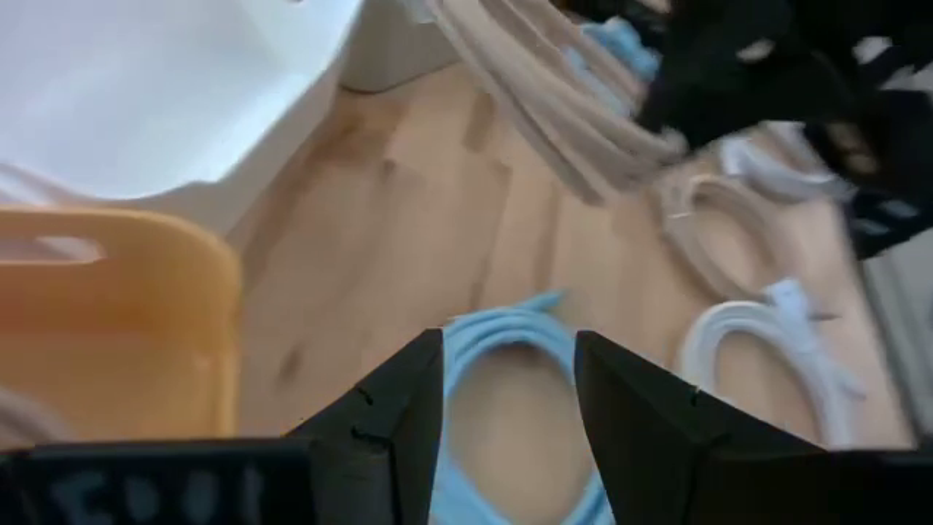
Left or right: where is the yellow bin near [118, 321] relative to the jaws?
left

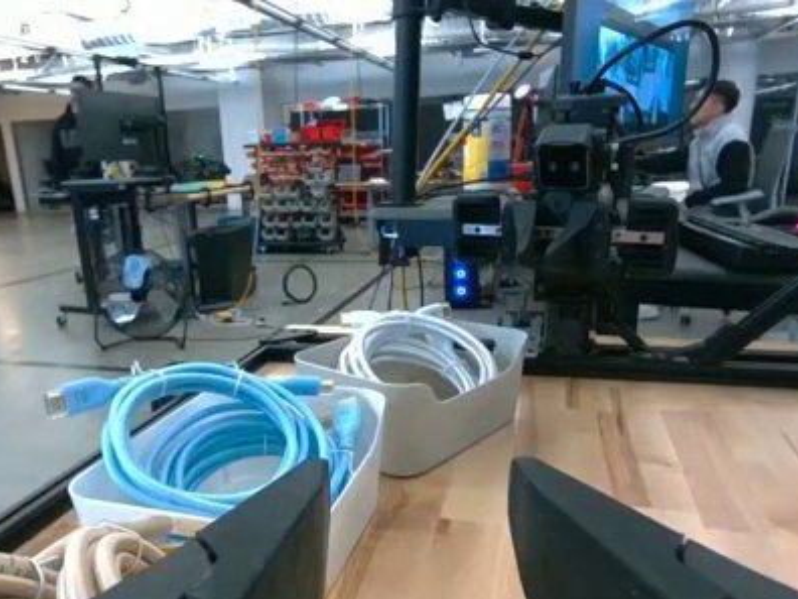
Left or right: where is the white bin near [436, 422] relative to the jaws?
right

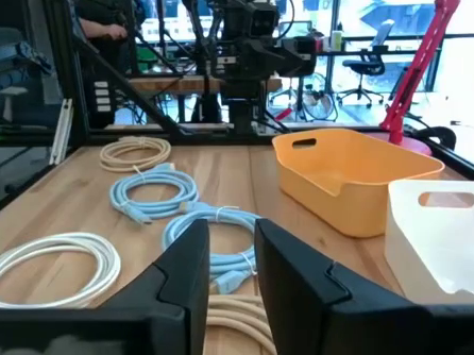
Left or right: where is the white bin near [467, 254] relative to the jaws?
right

